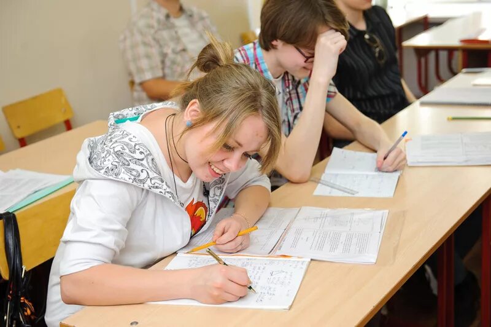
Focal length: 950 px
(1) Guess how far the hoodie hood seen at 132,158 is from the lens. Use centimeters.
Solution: The depth is 176.6 centimeters.
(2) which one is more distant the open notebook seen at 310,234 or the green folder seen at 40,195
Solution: The green folder.
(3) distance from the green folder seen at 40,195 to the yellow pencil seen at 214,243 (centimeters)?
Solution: approx 63.7 centimeters
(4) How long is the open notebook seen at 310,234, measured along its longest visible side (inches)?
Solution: 16.1 inches.
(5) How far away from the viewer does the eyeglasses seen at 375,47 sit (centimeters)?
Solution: The camera is 286.6 centimeters from the eyeglasses seen at 375,47.
